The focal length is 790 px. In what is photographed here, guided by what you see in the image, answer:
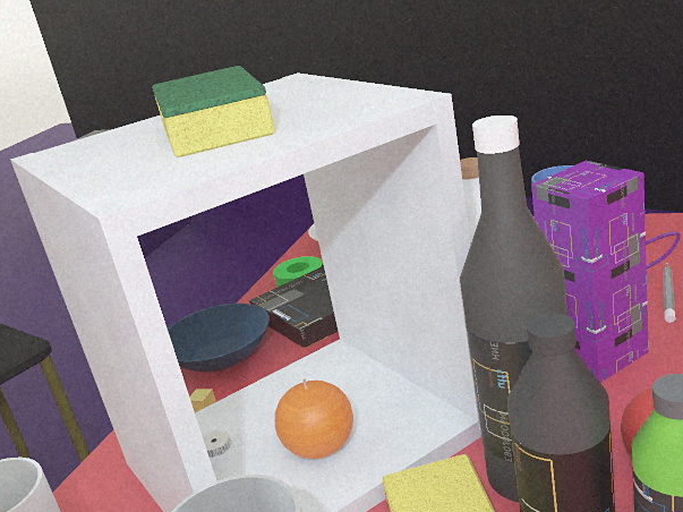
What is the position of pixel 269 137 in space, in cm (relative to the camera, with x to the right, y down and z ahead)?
(-5.1, -8.4, 57.0)

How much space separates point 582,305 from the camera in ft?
2.358

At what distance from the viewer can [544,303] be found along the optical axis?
1.795 ft

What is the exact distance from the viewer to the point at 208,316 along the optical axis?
971 mm

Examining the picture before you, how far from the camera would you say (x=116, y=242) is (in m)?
0.478

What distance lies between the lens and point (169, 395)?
522 mm

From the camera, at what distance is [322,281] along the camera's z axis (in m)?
1.002

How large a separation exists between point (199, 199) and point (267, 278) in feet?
2.005

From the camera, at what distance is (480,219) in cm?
55.7

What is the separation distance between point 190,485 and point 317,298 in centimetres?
43.2

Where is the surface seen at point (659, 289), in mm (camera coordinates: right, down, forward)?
(360, 38, 876)

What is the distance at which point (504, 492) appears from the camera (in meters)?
0.627

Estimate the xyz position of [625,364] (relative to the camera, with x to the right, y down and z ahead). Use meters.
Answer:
(0.276, 0.105, 0.754)

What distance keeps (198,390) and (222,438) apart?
0.386 ft

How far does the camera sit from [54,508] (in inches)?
25.45
